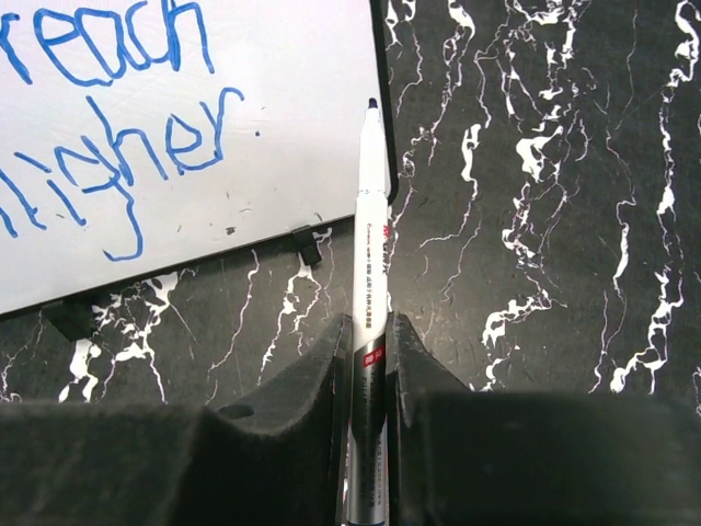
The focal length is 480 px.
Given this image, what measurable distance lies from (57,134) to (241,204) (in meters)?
0.10

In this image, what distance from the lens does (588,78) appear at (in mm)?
405

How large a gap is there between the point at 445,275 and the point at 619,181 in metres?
0.18

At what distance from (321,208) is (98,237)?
135 mm

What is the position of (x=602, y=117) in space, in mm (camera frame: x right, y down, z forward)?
(221, -128, 397)

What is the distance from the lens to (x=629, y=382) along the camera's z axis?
34.7cm

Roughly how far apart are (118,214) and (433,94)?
10.03 inches

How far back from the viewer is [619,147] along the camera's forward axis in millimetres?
391

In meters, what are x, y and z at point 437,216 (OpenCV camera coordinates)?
(0.069, -0.037, 0.370)

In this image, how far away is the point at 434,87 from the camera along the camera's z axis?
1.296 ft

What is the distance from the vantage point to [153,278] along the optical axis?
1.145 feet

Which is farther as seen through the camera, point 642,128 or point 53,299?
point 642,128

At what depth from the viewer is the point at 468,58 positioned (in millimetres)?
403

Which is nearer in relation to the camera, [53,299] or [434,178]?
[53,299]

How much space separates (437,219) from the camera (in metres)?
0.37

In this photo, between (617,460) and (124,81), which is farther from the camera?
(124,81)

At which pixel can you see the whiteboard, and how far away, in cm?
(291,66), 25.6 cm

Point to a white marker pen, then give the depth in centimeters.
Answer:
(371,209), 14.2 centimeters

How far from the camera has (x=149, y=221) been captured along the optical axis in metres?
0.30
